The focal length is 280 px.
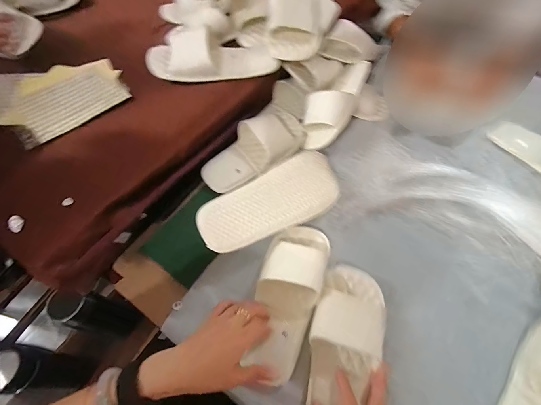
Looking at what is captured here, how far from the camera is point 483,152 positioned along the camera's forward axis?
58.7cm

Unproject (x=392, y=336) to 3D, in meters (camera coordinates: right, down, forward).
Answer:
(0.180, 0.198, 0.418)

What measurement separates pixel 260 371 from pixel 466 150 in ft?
1.915

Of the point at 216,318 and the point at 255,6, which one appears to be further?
the point at 255,6

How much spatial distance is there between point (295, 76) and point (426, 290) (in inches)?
18.90

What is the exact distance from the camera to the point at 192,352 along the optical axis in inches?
12.60

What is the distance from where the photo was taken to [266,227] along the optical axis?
1.493 feet

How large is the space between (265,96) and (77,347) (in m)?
0.669

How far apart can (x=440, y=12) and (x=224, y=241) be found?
844 mm

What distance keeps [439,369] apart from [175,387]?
0.350 m

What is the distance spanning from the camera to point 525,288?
0.429m

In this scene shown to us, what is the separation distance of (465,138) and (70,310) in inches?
32.02

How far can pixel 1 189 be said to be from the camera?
50.3 cm

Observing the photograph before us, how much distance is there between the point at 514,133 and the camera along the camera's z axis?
0.581 m

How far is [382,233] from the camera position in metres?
0.490

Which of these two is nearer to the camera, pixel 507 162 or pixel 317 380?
pixel 317 380

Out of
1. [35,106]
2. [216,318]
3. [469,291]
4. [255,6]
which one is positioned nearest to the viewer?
[216,318]

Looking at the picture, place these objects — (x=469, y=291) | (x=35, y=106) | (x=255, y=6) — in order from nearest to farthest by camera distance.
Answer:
(x=469, y=291)
(x=35, y=106)
(x=255, y=6)

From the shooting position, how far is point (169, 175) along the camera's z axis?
0.482 metres

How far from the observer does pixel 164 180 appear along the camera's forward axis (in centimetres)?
47.6

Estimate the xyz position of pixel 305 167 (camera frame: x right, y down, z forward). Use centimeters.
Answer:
(6.2, -6.2, 50.5)

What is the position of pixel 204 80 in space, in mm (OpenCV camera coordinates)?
(-133, -246, 570)
